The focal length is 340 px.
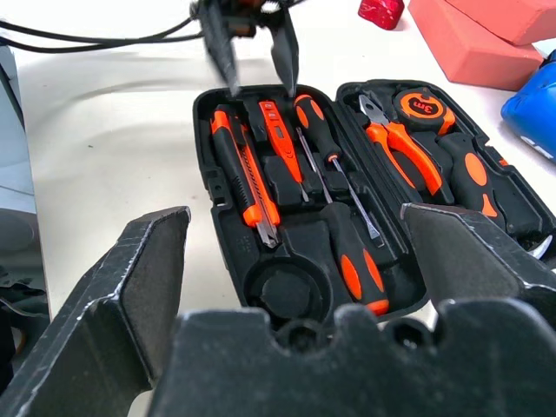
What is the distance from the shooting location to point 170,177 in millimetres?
286

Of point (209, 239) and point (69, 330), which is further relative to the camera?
point (209, 239)

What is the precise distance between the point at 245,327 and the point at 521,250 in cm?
5.3

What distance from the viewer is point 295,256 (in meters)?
0.239

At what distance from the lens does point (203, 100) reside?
1.024 feet

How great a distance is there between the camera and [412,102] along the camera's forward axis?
35.3 centimetres

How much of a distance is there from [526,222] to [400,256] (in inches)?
4.96

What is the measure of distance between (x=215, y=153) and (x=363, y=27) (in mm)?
380

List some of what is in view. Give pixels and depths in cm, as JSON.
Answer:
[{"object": "thin orange driver", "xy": [283, 148], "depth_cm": 30.1}, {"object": "utility knife", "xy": [244, 175], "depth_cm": 26.9}]

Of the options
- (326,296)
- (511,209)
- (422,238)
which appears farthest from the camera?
(511,209)

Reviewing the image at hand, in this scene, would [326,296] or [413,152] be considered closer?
[326,296]

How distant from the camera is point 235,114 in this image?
32.0 cm

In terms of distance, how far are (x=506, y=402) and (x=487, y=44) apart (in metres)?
0.512

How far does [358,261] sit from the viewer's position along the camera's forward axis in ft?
0.783

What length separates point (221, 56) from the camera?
24.9 centimetres

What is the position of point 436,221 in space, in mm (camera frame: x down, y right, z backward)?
(3, 39, -82)

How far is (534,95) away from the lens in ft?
1.121

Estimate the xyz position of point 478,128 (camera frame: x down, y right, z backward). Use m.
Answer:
(-0.079, 0.202, -0.337)
